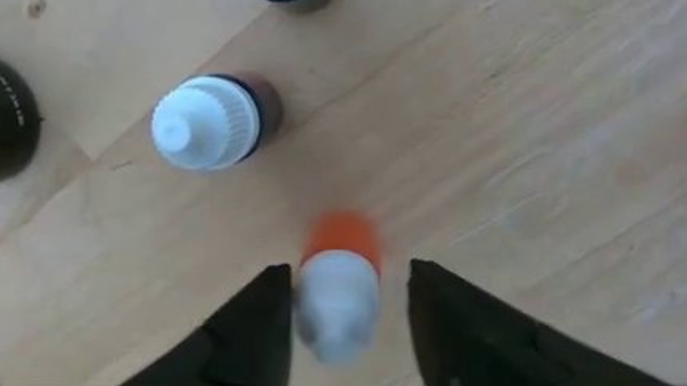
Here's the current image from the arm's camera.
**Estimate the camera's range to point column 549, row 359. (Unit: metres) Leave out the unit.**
0.066

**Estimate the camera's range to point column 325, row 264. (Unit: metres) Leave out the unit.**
0.098

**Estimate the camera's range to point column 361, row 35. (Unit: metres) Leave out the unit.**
0.119

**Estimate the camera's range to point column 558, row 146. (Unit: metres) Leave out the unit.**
0.123

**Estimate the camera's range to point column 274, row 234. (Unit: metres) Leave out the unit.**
0.131

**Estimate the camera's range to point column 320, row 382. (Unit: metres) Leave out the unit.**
0.141

